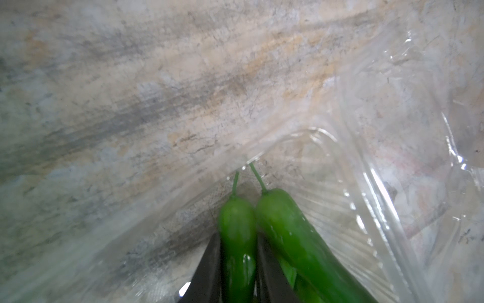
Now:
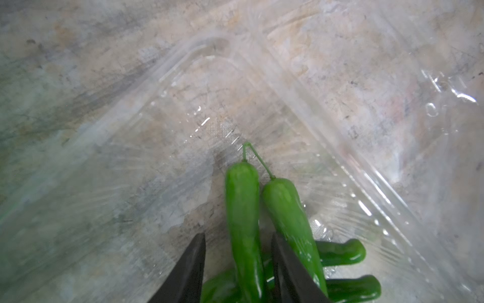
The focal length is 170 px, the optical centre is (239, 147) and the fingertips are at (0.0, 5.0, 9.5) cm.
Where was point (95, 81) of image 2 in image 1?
[76, 116]
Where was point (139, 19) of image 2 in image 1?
[141, 45]
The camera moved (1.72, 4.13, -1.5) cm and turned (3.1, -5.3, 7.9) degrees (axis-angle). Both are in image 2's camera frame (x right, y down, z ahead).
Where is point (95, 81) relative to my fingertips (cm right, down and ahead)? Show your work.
Match in image 1: (76, 116)
Lens distortion: small
With the camera's turn undone = (76, 116) rotated by (-3.1, 5.3, -7.9) degrees = (103, 147)
Disparity in y = 147 - 81 = 66 px
Pixels from centre = 147 - 147 = 0 px
Depth = (focal length × move down - pixels from centre × move ahead) / disparity = (170 × 4.13 - 0 × (-1.5)) / 66 = (702.1 - 0) / 66 = 702.1 / 66 = 10.6 cm
Right of the camera ≈ -9.1 cm
Down from the camera ≈ -3.9 cm
Offset = (right, down, depth) - fingertips = (-9.1, -3.9, 10.6) - (0.0, 5.0, 9.5) = (-9.1, -8.9, 1.1) cm
Is that point where the fingertips would close? no
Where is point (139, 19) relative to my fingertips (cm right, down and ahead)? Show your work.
Match in image 1: (141, 45)
Lens distortion: small
With the camera's turn undone = (141, 45) rotated by (-3.1, 5.3, -7.9) degrees = (152, 74)
Disparity in y = 74 - 19 = 55 px
Pixels from centre = 74 - 147 = -73 px
Depth = (focal length × move down - pixels from centre × move ahead) / disparity = (170 × 4.13 - (-73) × (-1.5)) / 55 = (702.1 - 109.5) / 55 = 592.6 / 55 = 10.8 cm
Right of the camera ≈ -6.4 cm
Down from the camera ≈ -7.6 cm
Offset = (right, down, depth) - fingertips = (-6.4, -7.6, 10.8) - (0.0, 5.0, 9.5) = (-6.4, -12.6, 1.3) cm
Is that point where the fingertips would close? no
